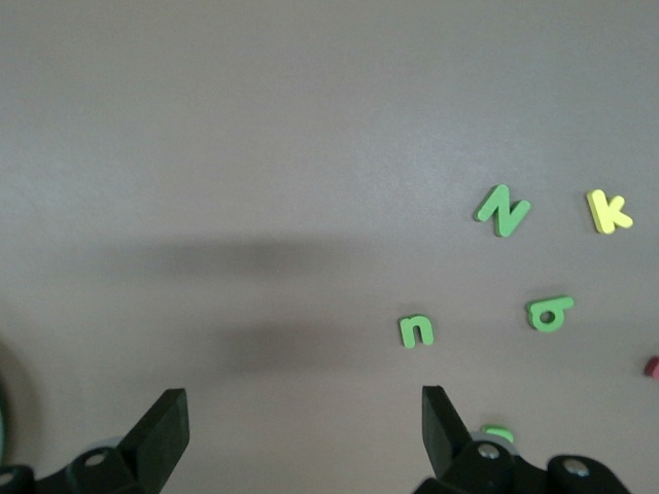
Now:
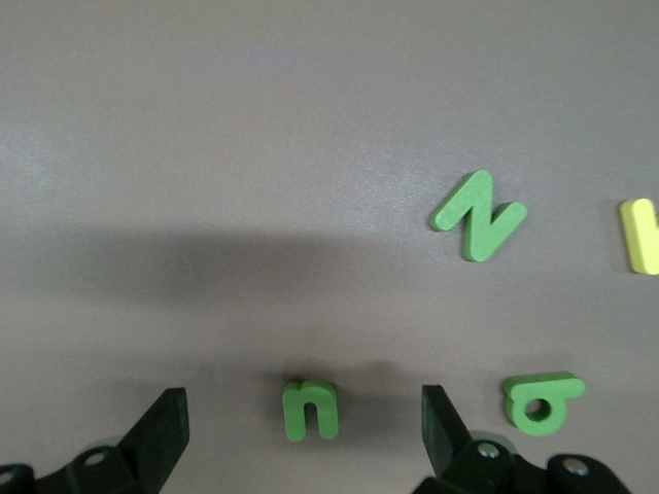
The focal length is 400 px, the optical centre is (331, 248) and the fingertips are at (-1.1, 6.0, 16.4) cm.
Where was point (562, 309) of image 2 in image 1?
[557, 258]
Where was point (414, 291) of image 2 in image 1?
[468, 257]
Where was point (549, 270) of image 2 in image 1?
[547, 236]
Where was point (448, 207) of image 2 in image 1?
[484, 208]
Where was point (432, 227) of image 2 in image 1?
[476, 220]
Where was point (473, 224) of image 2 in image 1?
[499, 216]
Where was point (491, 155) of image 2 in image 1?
[506, 173]
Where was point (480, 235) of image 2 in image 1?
[504, 221]
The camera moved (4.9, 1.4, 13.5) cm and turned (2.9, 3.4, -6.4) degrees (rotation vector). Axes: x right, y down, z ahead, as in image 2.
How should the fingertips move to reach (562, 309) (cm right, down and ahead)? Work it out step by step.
In image 1: (557, 258)
Lens distortion: small
With the camera's turn undone = (557, 258) rotated by (-2.9, -3.4, 6.4) degrees = (524, 301)
Parallax in x = 524 - 562 = -38 px
Pixels from centre = 524 - 331 = 193 px
Depth = (focal length * move right - pixels from centre * move ahead) / parallax = (400 * 4.9 - 193 * 13.5) / (-38) = (1960 - 2605.5) / (-38) = -645.5 / (-38) = 17.0 cm
Right of the camera = (x - centre x) * depth / focal length = (562 - 331) * 17.0 / 400 = 9.8 cm
Down from the camera = (y - centre y) * depth / focal length = (309 - 248) * 17.0 / 400 = 2.6 cm
From the fingertips = (right, down, depth) - fingertips = (9.8, 2.6, 17.0) - (-1.1, 6.0, 16.4) = (10.9, -3.4, 0.6) cm
Between the fingers? no
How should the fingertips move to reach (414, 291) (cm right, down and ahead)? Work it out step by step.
In image 1: (468, 257)
Lens distortion: small, but the shift is too small to rely on once the turn is undone
Depth by eye ~ 17.8 cm
Right of the camera = (x - centre x) * depth / focal length = (414 - 331) * 17.8 / 400 = 3.7 cm
Down from the camera = (y - centre y) * depth / focal length = (291 - 248) * 17.8 / 400 = 1.9 cm
From the fingertips = (right, down, depth) - fingertips = (3.7, 1.9, 17.8) - (-1.1, 6.0, 16.4) = (4.8, -4.1, 1.4) cm
Between the fingers? no
